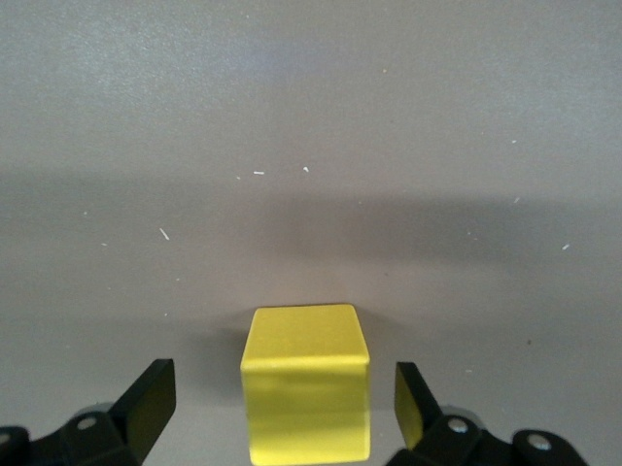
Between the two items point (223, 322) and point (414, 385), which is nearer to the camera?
point (414, 385)

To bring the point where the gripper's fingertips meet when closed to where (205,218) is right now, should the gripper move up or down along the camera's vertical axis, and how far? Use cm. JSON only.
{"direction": "up", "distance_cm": 6.7}

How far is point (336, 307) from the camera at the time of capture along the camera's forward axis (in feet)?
0.610

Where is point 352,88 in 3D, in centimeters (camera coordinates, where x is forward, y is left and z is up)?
(16.4, -1.7, 6.4)

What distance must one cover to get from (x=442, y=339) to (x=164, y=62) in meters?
0.187

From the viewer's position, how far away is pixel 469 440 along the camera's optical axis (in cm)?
9.8

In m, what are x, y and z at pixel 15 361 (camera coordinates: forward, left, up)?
(0.196, 0.157, -0.067)

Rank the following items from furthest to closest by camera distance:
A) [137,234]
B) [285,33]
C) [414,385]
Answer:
1. [137,234]
2. [285,33]
3. [414,385]

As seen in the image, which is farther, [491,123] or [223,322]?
[223,322]

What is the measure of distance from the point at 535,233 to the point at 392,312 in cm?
7.9

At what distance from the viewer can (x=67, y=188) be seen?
17.4 cm

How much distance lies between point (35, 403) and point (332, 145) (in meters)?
0.210

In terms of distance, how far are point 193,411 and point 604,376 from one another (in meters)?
0.223

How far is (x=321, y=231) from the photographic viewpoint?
0.180 metres

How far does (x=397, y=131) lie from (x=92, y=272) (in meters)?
0.161

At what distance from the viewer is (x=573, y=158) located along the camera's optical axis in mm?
172

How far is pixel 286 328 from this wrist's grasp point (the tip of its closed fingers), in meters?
0.018

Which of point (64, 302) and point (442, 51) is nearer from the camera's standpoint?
point (442, 51)

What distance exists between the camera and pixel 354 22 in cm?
15.8

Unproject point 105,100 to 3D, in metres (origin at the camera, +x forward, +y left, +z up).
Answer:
(0.165, 0.092, 0.059)

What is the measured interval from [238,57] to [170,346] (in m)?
0.145

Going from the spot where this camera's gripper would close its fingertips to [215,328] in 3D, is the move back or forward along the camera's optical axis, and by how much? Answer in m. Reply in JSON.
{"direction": "forward", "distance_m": 0.028}

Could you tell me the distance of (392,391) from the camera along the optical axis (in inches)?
7.96

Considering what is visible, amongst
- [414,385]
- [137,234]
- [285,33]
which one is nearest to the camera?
[414,385]

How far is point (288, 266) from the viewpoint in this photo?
184mm

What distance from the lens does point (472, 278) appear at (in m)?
0.186

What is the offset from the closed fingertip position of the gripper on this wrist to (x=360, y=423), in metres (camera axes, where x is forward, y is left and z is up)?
(-0.016, -0.029, -0.015)
